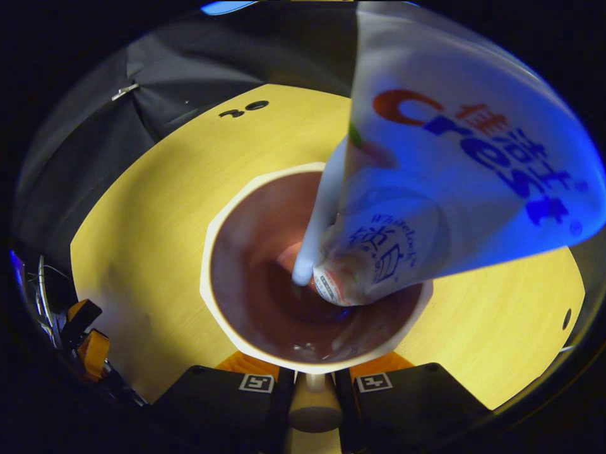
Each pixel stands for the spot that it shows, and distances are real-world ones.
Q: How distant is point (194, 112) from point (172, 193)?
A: ~55.3 centimetres
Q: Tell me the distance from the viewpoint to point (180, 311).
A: ~18.7 centimetres
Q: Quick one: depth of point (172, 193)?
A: ~28.2 centimetres
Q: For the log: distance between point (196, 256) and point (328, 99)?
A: ~43.4 centimetres
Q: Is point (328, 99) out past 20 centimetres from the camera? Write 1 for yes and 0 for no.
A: 1
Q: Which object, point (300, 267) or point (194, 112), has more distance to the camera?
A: point (194, 112)
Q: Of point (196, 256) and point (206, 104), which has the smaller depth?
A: point (196, 256)
